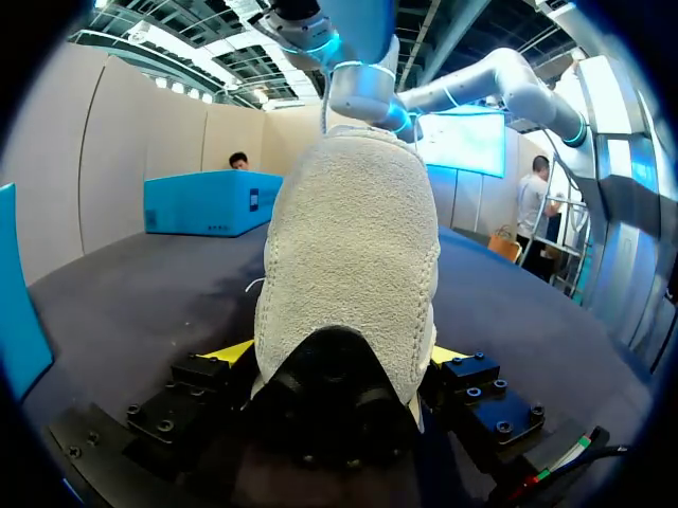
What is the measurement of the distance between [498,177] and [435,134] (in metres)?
0.671

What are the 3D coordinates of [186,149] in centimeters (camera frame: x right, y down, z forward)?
(-152.2, -111.9, 170.3)

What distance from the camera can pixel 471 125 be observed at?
143.4 cm

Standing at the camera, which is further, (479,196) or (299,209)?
(479,196)

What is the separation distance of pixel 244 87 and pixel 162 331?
6.291m

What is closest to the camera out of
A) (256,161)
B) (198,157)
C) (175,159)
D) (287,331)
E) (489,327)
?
(287,331)

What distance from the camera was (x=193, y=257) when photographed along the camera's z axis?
301 mm

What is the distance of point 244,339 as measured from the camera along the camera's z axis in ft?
0.493

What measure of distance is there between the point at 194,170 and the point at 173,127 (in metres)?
0.574

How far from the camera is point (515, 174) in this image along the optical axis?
160.3cm

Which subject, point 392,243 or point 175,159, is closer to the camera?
point 392,243

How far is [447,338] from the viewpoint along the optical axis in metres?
0.166

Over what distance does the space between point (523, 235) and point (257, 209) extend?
6.726 ft

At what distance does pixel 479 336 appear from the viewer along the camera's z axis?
0.166m

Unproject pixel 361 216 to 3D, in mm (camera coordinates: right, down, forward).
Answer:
(8, -14, 73)

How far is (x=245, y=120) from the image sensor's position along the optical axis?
6.951ft

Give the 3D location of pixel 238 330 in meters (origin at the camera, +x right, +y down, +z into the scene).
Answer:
(-0.077, 0.056, 0.159)

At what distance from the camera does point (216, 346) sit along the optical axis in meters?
0.136

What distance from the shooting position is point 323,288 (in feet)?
0.236

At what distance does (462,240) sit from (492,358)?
0.554m

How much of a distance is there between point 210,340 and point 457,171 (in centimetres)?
234.9

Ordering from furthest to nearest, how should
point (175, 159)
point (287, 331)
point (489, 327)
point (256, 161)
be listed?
1. point (256, 161)
2. point (175, 159)
3. point (489, 327)
4. point (287, 331)
